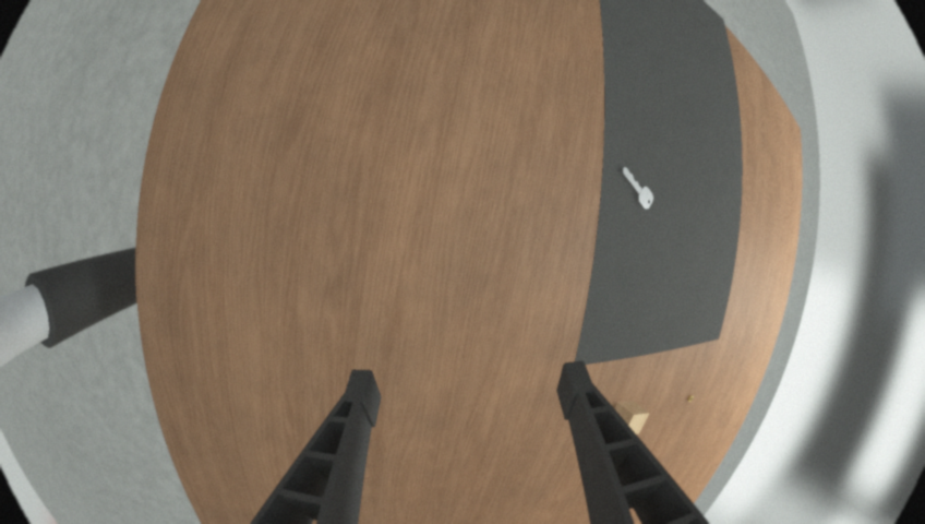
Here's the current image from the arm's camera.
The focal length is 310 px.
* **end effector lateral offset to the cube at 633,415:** right 19.0 centimeters
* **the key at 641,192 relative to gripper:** right 17.7 centimeters, up 2.4 centimeters, forward 19.0 centimeters
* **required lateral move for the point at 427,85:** left
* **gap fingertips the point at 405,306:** 13.0 centimeters
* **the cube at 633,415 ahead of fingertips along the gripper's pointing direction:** 8.8 centimeters
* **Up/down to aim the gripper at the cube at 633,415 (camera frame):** down
